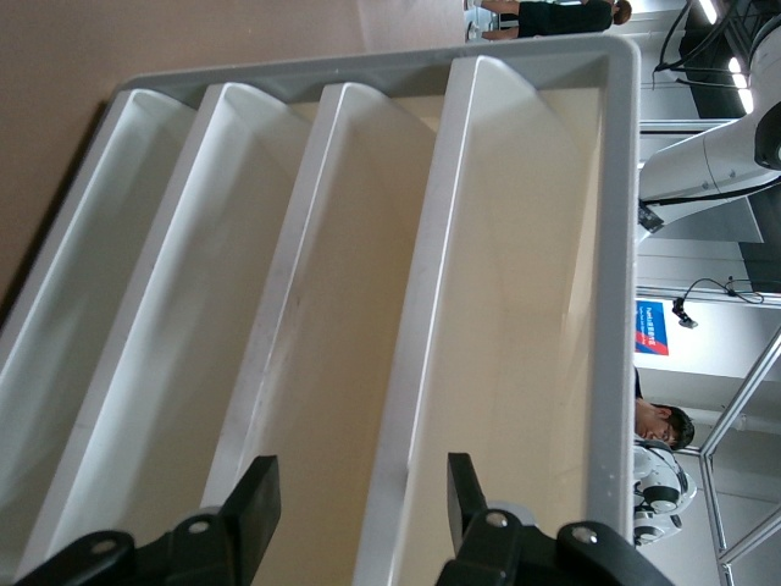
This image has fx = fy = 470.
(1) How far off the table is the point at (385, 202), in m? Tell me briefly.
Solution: It's 0.171 m up.
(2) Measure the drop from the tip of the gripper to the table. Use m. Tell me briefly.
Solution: The tips are 0.201 m up.
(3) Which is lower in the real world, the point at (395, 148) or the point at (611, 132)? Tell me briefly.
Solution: It's the point at (395, 148).
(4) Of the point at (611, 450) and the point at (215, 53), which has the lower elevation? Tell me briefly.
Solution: The point at (215, 53) is lower.
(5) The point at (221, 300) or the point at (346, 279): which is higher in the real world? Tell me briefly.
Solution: The point at (346, 279) is higher.
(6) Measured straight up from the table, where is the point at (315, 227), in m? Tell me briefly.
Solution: It's 0.158 m up.
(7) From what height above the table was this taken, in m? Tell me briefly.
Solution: The camera is at 0.256 m.
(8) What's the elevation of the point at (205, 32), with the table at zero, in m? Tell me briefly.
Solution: Its height is 0.000 m.
